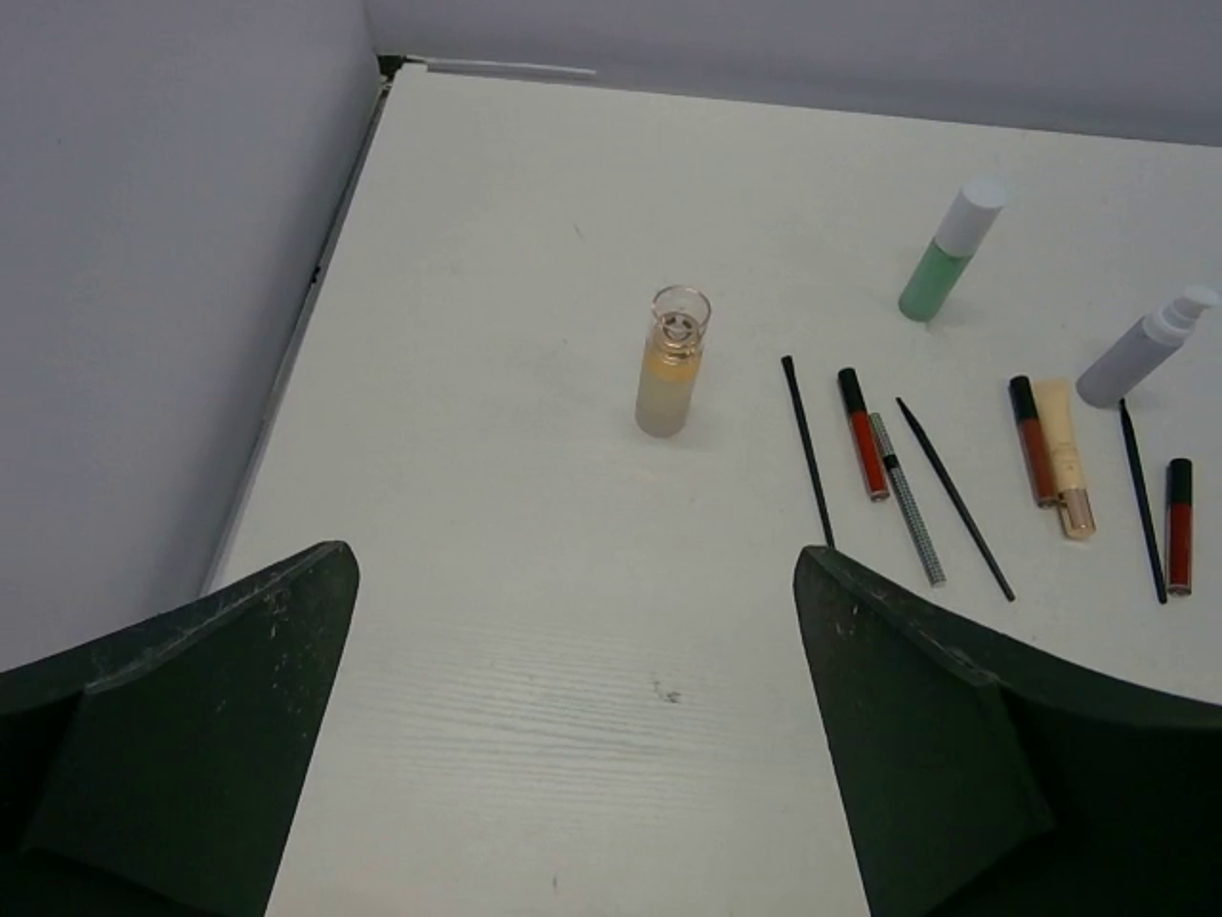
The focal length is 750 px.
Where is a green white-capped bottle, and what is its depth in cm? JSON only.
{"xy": [948, 255], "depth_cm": 52.2}
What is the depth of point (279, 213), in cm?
55.9
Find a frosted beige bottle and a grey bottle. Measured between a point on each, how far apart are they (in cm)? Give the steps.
Frosted beige bottle: pixel (673, 363), depth ≈ 44.8 cm
Grey bottle: pixel (1142, 350), depth ≈ 49.8 cm
Difference across the image ≈ 32.4 cm
Depth difference = 49.8 − 44.8 = 5.0 cm
Distance = √(difference across the image² + depth difference²) = √(32.4² + 5.0²) = 32.8 cm
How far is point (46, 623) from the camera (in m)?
0.363
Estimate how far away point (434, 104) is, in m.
0.684
